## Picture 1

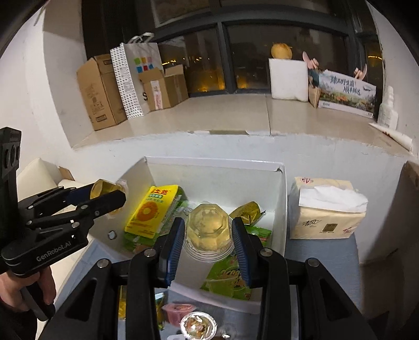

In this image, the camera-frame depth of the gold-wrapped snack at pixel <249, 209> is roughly 10.4 inches.
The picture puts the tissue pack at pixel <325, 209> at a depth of 6.9 inches.
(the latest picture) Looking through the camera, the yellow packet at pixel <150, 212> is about 11.4 inches away.
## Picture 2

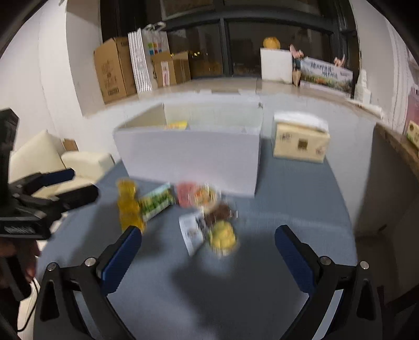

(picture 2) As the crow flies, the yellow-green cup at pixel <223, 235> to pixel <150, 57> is 36.4 inches.
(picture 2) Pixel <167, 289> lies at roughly 6.3 inches from the camera.
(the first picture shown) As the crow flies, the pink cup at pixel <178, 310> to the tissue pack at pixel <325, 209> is 9.4 inches.
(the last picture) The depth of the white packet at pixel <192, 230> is 8.7 inches.
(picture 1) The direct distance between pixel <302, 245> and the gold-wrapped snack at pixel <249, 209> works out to 4.7 inches.
